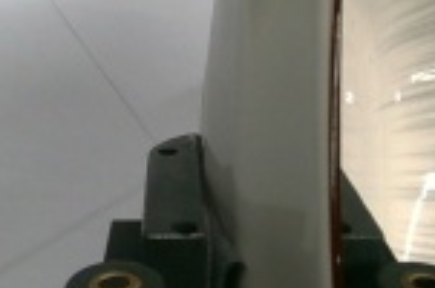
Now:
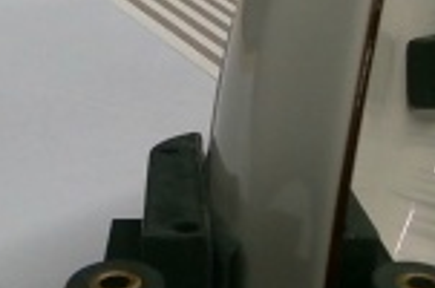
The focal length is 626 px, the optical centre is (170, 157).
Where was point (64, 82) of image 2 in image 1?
out of view
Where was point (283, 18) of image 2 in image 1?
moved
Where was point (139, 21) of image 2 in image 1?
out of view
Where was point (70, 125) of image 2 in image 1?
out of view
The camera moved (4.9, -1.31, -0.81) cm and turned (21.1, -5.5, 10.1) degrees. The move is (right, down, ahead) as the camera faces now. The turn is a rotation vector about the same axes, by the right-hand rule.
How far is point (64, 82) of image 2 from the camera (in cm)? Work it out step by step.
Match in image 1: out of view, so can't triangulate
Depth by eye ≈ 37.8 cm
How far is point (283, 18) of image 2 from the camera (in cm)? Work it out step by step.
Match in image 1: it moved, so can't triangulate
Depth by eye ≈ 7.2 cm
